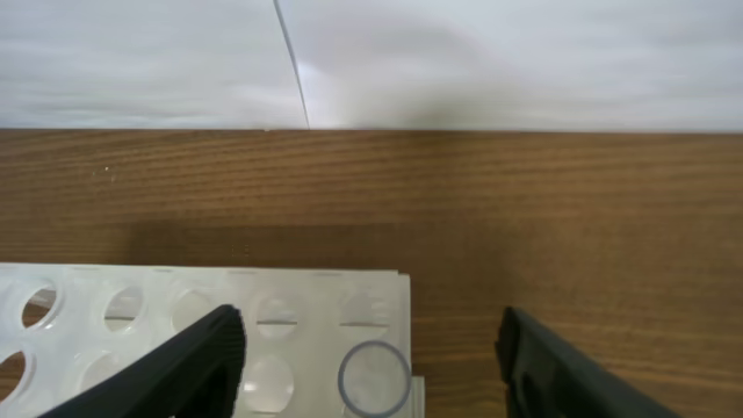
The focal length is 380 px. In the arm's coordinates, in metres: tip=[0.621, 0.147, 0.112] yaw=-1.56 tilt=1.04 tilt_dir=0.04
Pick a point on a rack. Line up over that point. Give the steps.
Rack: pixel (314, 347)
Spot straight below the gripper: (375, 354)
Error right in the image ≈ -0.021 m
Error up in the image ≈ 0.002 m
Image right, in the arm's axes = (cos(yaw), sin(yaw)) = (cos(-1.56), sin(-1.56)) = (0.011, -1.000)
Image up, in the arm's axes = (-sin(yaw), cos(yaw)) = (1.000, 0.011)
Move = error right × image right + error up × image up = -0.021 × (0.011, -1.000) + 0.002 × (1.000, 0.011) = (0.002, 0.021) m
Target = tip + move = (0.621, 0.147) + (0.002, 0.021) = (0.623, 0.168) m
Length of the move = √(0.002² + 0.021²) = 0.021 m
Lined up already (within 0.02 m)? 0.021 ≥ 0.02, so no
